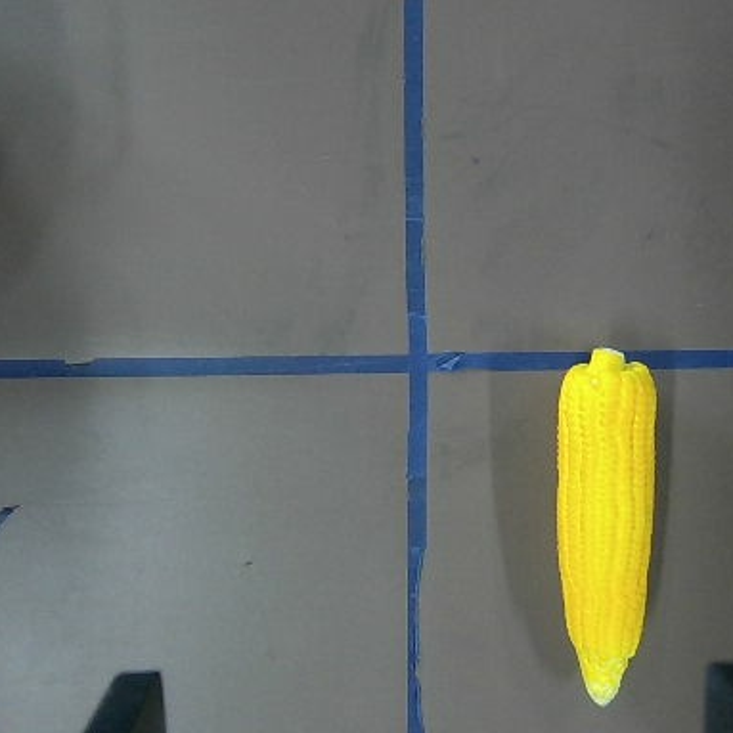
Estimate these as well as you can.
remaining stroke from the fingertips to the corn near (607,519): 274 mm
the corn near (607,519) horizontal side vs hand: Right
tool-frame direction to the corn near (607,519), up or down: Down
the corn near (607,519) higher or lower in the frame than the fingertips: Higher
